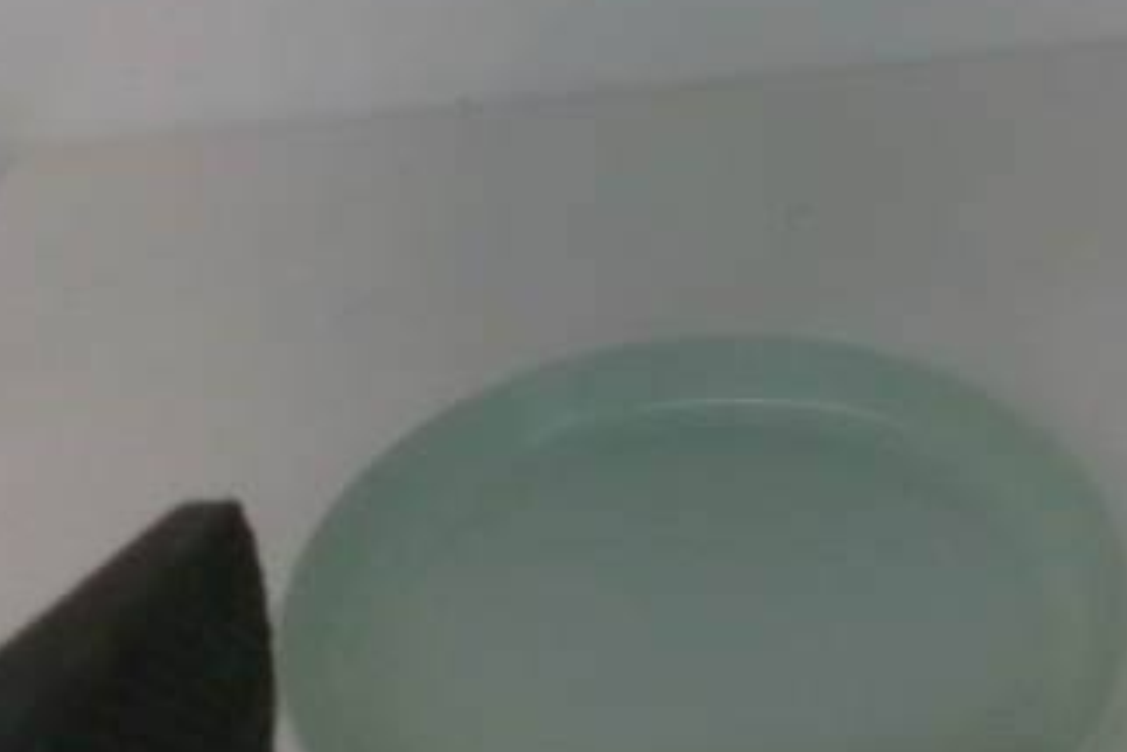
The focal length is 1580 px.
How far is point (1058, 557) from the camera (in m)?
0.368
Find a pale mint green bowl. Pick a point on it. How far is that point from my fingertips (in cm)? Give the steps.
Where the fingertips would meet: pixel (774, 577), depth ≈ 11.9 cm
Pale mint green bowl: pixel (712, 585), depth ≈ 37.4 cm
Forward = object depth − fingertip depth = 37.4 − 11.9 = 25.5 cm
Right of the fingertips ≈ -0.7 cm
Down from the fingertips ≈ 6.3 cm
Total distance = √(forward² + right² + down²) = √(25.5² + (-0.7)² + 6.3²) = 26.3 cm
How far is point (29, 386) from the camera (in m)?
0.483
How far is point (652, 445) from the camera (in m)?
0.427
